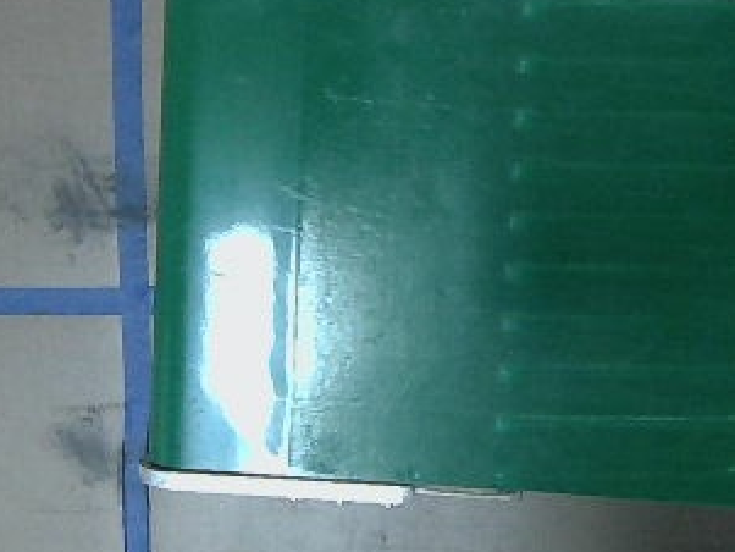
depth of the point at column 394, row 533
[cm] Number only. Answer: 41.5
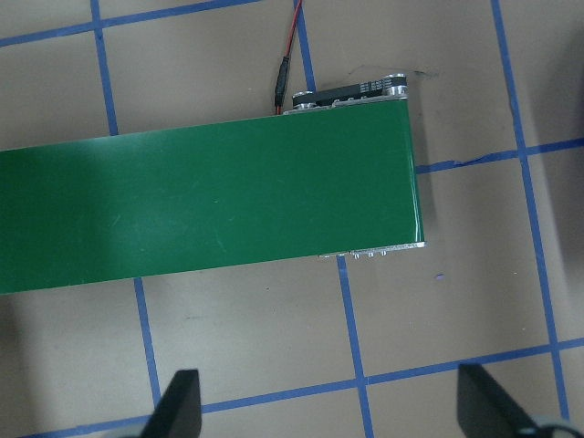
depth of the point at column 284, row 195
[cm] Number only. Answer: 43.6
